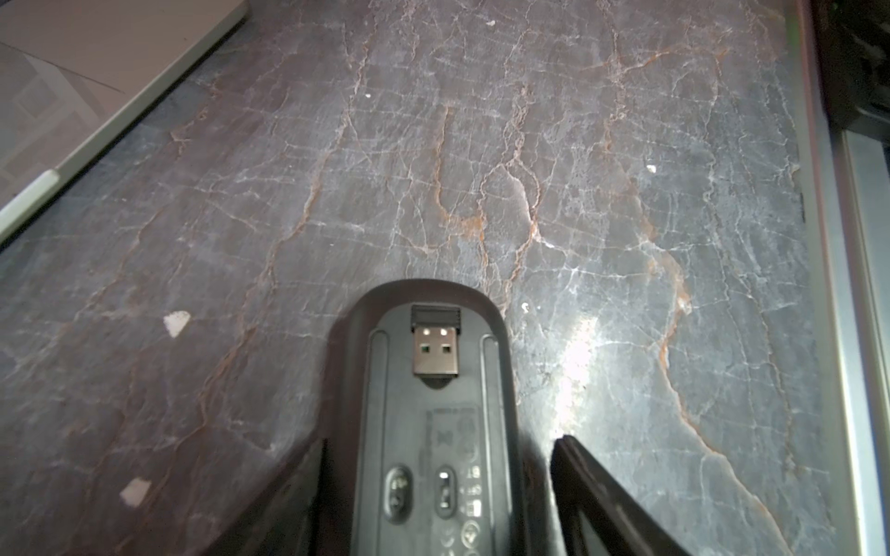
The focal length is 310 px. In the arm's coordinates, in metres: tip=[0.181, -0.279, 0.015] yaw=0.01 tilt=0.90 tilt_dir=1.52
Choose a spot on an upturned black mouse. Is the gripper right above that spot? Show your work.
Upturned black mouse: pixel (434, 433)
Where the gripper would land: (442, 451)
Gap right in the image ~ -0.004 m
Gap up in the image ~ 0.005 m
Image right, in the arm's axes = (cos(yaw), sin(yaw)) = (cos(0.01), sin(0.01)) = (1.000, 0.010)
Image up, in the arm's axes = (-sin(yaw), cos(yaw)) = (-0.010, 1.000)
Move = gap right * image right + gap up * image up = -0.004 * (1.000, 0.010) + 0.005 * (-0.010, 1.000) = (-0.004, 0.005) m
New position = tip + move = (0.181, -0.279) + (-0.004, 0.005) = (0.177, -0.274) m
Distance to move = sqrt((-0.004)**2 + 0.005**2) = 0.006 m
Lined up (within 0.02 m)? 0.006 < 0.02, so yes
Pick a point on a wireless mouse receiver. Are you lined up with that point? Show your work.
Wireless mouse receiver: pixel (435, 346)
Where the gripper would land: (442, 451)
Gap right in the image ~ -0.004 m
Gap up in the image ~ 0.026 m
Image right, in the arm's axes = (cos(yaw), sin(yaw)) = (cos(0.01), sin(0.01)) = (1.000, 0.010)
Image up, in the arm's axes = (-sin(yaw), cos(yaw)) = (-0.010, 1.000)
Move = gap right * image right + gap up * image up = -0.004 * (1.000, 0.010) + 0.026 * (-0.010, 1.000) = (-0.004, 0.026) m
New position = tip + move = (0.181, -0.279) + (-0.004, 0.026) = (0.177, -0.253) m
Distance to move = sqrt((-0.004)**2 + 0.026**2) = 0.026 m
Lined up (within 0.02 m)? 0.026 >= 0.02, so no
